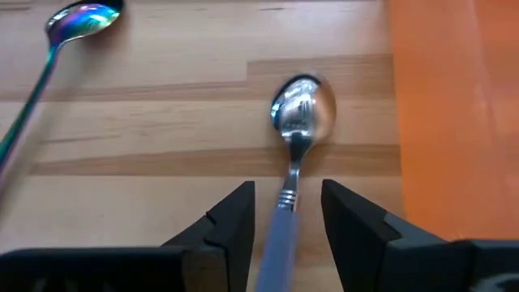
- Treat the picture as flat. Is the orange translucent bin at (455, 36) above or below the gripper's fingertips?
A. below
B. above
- B. above
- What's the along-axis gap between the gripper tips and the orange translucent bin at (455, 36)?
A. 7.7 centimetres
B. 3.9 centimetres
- A. 7.7 centimetres
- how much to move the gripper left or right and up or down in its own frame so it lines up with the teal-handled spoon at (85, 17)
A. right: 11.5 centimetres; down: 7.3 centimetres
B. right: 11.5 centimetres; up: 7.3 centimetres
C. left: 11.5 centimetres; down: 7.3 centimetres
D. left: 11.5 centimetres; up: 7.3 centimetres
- D. left: 11.5 centimetres; up: 7.3 centimetres
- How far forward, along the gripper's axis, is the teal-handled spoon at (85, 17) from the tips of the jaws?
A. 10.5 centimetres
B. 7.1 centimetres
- B. 7.1 centimetres
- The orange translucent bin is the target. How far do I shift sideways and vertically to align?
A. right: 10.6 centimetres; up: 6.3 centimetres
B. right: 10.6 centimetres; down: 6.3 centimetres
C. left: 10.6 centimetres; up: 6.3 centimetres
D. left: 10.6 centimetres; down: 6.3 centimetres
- A. right: 10.6 centimetres; up: 6.3 centimetres
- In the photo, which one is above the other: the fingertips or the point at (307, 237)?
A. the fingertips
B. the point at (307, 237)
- A. the fingertips
